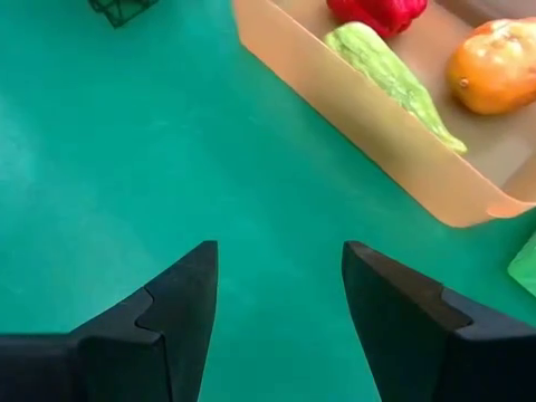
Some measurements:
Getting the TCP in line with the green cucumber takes 57 millimeters right and 71 millimeters up.
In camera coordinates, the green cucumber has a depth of 251 millimeters.
